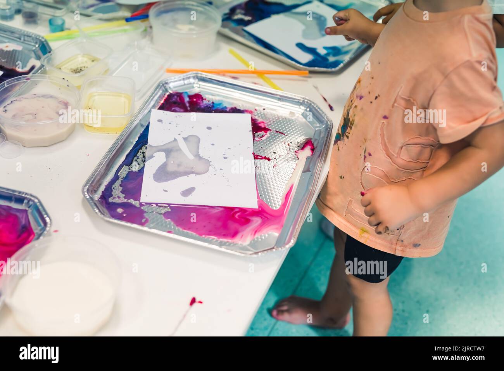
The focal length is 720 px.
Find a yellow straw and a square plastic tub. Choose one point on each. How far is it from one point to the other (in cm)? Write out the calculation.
Yellow straw: pixel (86, 29), depth: about 110.8 cm
Square plastic tub: pixel (77, 60), depth: about 105.7 cm
Gap in the image plane: about 5.7 cm
Depth gap = 110.8 - 105.7 = 5.1 cm
Distance = sqrt(gap in the image plane^2 + depth gap^2) = sqrt(5.7^2 + 5.1^2) = 7.6 cm
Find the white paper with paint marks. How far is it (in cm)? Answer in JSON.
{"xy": [199, 160], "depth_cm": 92.7}
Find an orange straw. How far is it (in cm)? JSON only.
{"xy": [239, 71], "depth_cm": 107.5}
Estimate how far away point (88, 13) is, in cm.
114.4
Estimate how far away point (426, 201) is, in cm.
81.9
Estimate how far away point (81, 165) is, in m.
0.913
